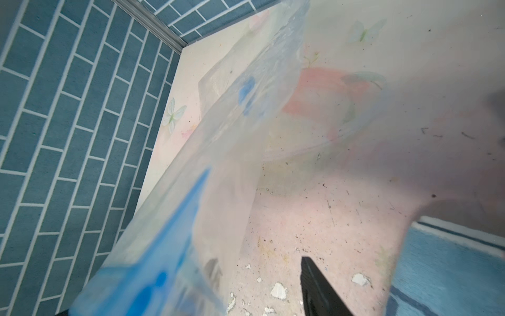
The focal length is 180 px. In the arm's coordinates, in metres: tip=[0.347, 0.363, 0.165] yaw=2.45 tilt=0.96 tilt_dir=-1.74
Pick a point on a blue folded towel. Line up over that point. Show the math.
Blue folded towel: pixel (451, 260)
Spot straight below the gripper: (329, 246)
Offset right in the picture: about 0.096 m
Offset up in the picture: about -0.003 m
Picture right, in the arm's axes = (cos(yaw), sin(yaw)) = (cos(2.45), sin(2.45)) = (-0.770, 0.638)
Picture up, in the arm's axes = (-sin(yaw), cos(yaw)) = (-0.638, -0.770)
Move = offset right * picture right + offset up * picture up = 0.096 * (-0.770, 0.638) + (-0.003) * (-0.638, -0.770) = (-0.072, 0.064) m
New position = tip + move = (0.347, 0.363) + (-0.072, 0.064) = (0.275, 0.427) m
Distance to move = sqrt((-0.072)^2 + 0.064^2) = 0.096 m
Lined up to begin with (within 0.02 m)? 0.096 >= 0.02, so no
